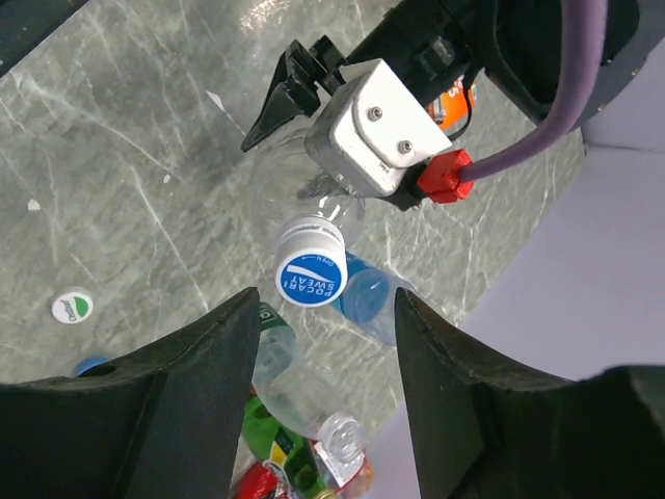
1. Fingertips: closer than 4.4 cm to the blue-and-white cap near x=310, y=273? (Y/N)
Y
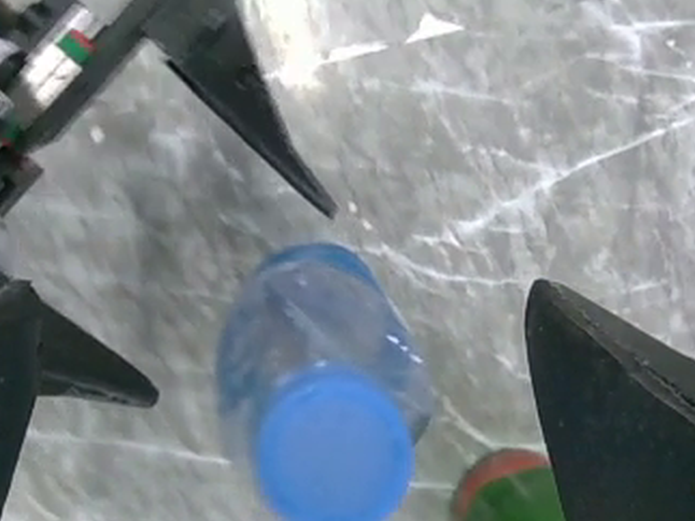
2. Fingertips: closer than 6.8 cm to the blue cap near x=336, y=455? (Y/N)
Y
